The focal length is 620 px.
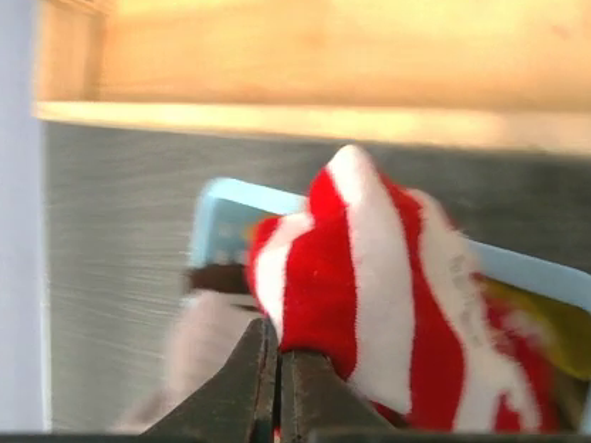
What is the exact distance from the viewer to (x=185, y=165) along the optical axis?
1.553 feet

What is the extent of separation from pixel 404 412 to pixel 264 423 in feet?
0.168

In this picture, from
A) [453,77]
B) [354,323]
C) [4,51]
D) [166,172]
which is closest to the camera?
[354,323]

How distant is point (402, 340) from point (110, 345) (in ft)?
1.528

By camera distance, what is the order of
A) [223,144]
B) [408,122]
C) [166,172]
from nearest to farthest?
1. [408,122]
2. [223,144]
3. [166,172]

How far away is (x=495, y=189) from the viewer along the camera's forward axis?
0.976ft

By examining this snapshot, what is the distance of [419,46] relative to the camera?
325 mm

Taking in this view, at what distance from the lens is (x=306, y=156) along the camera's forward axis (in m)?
0.385

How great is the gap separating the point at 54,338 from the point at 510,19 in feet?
1.735

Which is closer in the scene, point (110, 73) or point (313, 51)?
point (313, 51)

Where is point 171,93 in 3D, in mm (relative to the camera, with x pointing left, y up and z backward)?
(95, 98, -478)

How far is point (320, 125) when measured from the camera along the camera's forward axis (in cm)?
30.7

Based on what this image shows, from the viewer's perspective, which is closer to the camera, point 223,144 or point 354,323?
point 354,323

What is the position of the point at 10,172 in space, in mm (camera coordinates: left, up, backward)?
(325, 55, -701)

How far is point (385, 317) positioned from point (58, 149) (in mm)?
559

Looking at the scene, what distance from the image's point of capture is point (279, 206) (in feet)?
0.923

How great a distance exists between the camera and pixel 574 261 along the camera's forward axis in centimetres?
27.0

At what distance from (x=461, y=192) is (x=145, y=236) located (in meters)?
0.290

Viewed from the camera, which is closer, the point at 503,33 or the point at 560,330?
the point at 560,330

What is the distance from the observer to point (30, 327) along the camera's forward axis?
718 millimetres

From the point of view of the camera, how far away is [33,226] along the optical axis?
72.1 cm

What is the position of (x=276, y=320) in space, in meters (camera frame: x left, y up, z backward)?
(0.004, -0.021, -0.131)

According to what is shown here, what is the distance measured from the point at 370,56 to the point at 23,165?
1.671 ft
